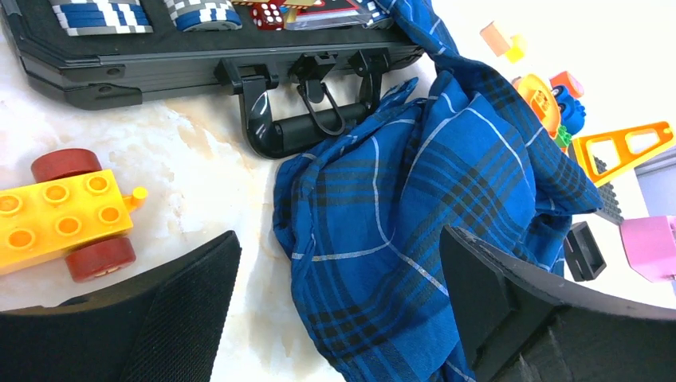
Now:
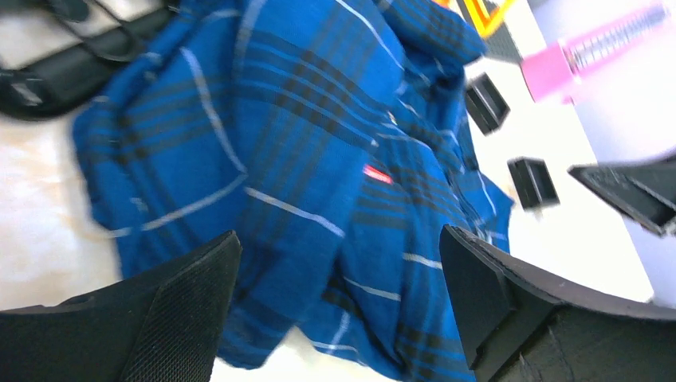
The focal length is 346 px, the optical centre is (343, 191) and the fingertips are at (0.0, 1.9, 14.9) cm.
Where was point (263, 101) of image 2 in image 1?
[433, 196]
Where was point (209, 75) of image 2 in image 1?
[383, 161]
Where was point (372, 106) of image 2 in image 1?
[510, 225]
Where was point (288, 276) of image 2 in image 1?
[425, 337]
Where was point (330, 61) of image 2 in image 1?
[488, 181]
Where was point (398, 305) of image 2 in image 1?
out of view
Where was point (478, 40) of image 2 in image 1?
[596, 194]
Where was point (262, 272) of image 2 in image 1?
[402, 326]
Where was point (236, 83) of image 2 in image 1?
[412, 175]
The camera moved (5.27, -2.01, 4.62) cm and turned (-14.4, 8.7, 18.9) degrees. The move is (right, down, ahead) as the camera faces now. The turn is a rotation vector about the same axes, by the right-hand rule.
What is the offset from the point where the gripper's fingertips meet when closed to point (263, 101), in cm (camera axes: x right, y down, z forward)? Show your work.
Match in image 1: (433, 196)
Lens distortion: small
Without the rotation = (433, 196) rotated by (14.4, -8.7, -18.9) degrees = (364, 88)
Parallax in x = 364 - 263 = 101 px
Pixels from centre = 364 - 343 = 21 px
Depth = (focal length × move right - pixels from centre × move ahead) / parallax = (346 × 5.27 - 21 × 4.62) / 101 = (1823.42 - 97.02) / 101 = 1726.4 / 101 = 17.1 cm
Right of the camera = (x - centre x) × depth / focal length = (263 - 343) × 17.1 / 346 = -4.0 cm
Down from the camera = (y - centre y) × depth / focal length = (101 - 191) × 17.1 / 346 = -4.4 cm
From the fingertips = (right, down, depth) - fingertips = (-4.0, -4.4, 17.1) - (0.0, 1.9, 14.9) = (-4.0, -6.3, 2.2) cm
Between the fingers? no
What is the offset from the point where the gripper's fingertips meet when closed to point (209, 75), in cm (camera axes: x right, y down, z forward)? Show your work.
Match in image 1: (383, 161)
Lens distortion: small
Without the rotation = (383, 161) rotated by (14.4, -8.7, -18.9) degrees = (304, 68)
Parallax in x = 304 - 209 = 95 px
Pixels from centre = 304 - 343 = -39 px
Depth = (focal length × move right - pixels from centre × move ahead) / parallax = (346 × 5.27 - (-39) × 4.62) / 95 = (1823.42 - (-180.18)) / 95 = 2003.6 / 95 = 21.1 cm
Right of the camera = (x - centre x) × depth / focal length = (209 - 343) × 21.1 / 346 = -8.2 cm
Down from the camera = (y - centre y) × depth / focal length = (75 - 191) × 21.1 / 346 = -7.1 cm
From the fingertips = (right, down, depth) - fingertips = (-8.2, -7.1, 21.1) - (0.0, 1.9, 14.9) = (-8.2, -9.0, 6.2) cm
Between the fingers? no
